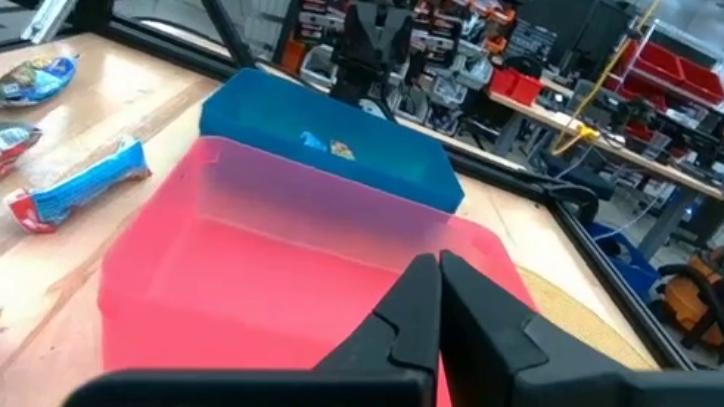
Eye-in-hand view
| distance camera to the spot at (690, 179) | 2386 millimetres |
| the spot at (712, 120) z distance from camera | 3300 millimetres |
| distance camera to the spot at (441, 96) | 2085 millimetres |
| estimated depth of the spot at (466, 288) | 83 millimetres |
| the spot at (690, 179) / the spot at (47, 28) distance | 2772 millimetres |
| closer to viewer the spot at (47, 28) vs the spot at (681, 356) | the spot at (681, 356) |
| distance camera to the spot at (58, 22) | 561 millimetres |
